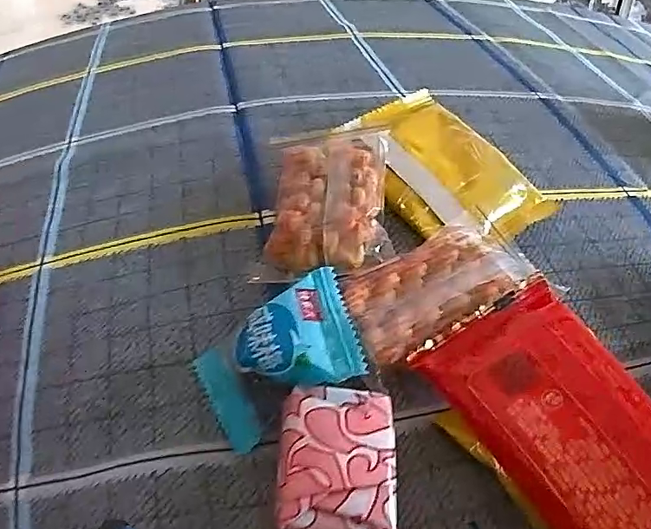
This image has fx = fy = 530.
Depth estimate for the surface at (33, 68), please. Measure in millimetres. about 388 mm
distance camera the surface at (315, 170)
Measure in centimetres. about 22.8 cm
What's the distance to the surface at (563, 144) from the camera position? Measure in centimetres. about 30.4 cm
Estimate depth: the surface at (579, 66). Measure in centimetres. about 40.8 cm
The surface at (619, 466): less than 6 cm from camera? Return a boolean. false
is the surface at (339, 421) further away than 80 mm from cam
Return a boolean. true
